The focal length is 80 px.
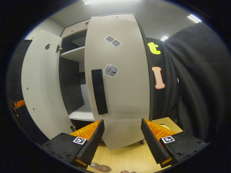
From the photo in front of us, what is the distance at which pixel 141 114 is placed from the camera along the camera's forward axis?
0.31 meters

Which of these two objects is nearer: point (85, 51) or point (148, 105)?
point (85, 51)

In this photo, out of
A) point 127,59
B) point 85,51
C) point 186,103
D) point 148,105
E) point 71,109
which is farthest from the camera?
point 186,103

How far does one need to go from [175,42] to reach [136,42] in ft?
3.12

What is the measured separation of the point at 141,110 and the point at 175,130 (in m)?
0.59

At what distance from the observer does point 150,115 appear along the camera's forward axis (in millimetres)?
328

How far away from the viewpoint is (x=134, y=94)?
0.29m

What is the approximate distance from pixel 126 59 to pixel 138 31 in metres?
0.20

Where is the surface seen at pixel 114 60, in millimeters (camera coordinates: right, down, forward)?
(-3, -106, 259)

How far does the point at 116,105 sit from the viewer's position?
11.05 inches

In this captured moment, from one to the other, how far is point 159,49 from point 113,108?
117.2 centimetres

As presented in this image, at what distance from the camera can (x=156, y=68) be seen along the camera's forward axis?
830mm

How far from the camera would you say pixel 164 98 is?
0.83 metres

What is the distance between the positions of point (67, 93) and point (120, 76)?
0.39 metres

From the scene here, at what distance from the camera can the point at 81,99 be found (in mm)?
584

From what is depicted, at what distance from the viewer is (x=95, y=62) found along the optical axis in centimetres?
24.4

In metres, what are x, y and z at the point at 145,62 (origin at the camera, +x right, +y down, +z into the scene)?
(0.124, -0.114, 0.286)

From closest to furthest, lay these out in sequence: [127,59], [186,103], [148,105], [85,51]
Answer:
[85,51], [127,59], [148,105], [186,103]

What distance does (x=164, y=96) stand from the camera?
2.729ft

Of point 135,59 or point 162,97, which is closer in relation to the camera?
point 135,59

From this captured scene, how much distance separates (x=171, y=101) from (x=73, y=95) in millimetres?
1107

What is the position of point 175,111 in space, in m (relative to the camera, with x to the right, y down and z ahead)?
(0.855, 0.407, 0.785)

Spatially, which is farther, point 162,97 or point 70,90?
point 162,97
